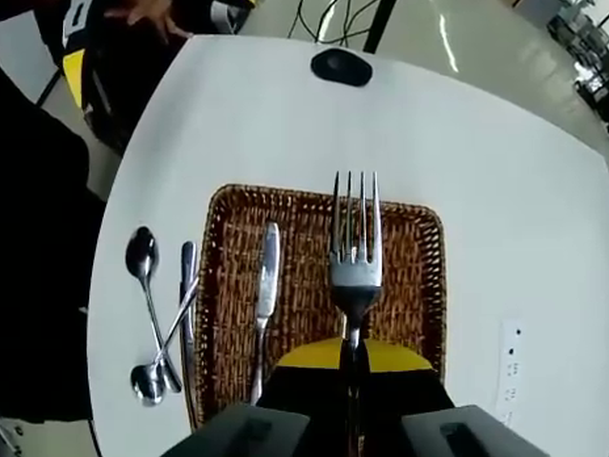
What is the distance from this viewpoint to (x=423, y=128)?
0.383 metres

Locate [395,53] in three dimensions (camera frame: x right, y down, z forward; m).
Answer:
(0.588, -1.223, 1.572)

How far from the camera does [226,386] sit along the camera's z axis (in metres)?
0.263

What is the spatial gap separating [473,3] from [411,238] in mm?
3815

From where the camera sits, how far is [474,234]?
0.340 meters

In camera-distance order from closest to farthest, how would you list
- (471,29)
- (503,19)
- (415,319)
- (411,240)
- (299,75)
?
(415,319), (411,240), (299,75), (471,29), (503,19)

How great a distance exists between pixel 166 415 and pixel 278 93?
1.510 feet

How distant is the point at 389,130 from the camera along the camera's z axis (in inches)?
14.82

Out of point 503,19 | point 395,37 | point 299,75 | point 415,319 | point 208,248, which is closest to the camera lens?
point 208,248

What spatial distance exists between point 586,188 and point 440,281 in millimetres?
552

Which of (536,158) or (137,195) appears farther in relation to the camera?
(536,158)

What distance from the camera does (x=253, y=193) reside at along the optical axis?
0.290 m

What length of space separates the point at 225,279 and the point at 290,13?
2027 millimetres

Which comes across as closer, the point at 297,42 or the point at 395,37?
the point at 297,42

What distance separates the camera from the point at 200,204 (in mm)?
326

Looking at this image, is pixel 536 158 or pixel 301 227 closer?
pixel 301 227

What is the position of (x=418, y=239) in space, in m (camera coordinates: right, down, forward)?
(0.141, 0.014, 0.326)

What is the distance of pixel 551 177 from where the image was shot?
38.8cm

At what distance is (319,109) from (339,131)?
4.8 cm

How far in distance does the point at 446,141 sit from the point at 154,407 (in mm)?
557

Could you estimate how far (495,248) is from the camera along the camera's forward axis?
0.336 meters

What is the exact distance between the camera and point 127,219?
0.311 metres

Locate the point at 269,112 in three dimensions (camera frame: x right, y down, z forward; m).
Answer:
(-0.053, -0.164, 0.370)
